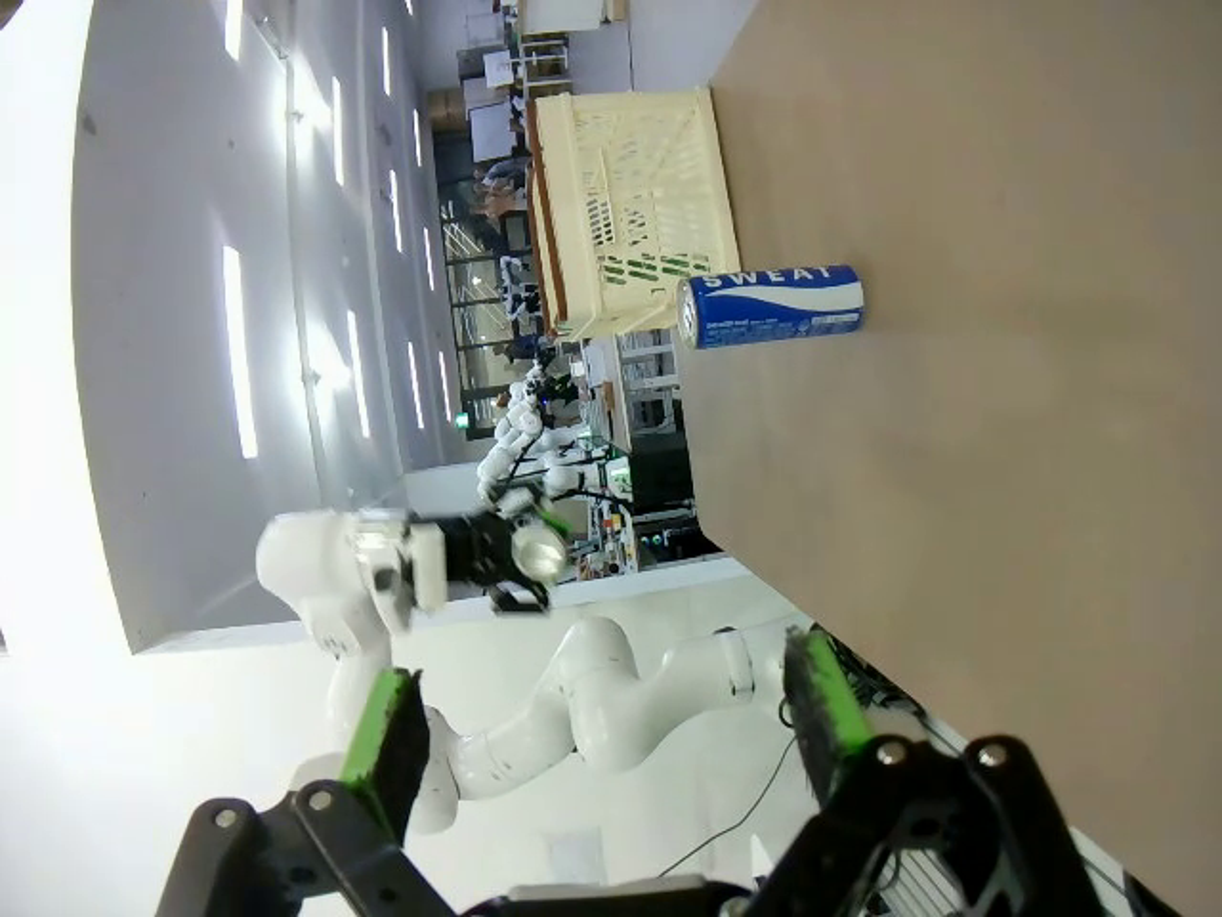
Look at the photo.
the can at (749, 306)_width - 1.9 inches.
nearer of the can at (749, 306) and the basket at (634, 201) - The can.
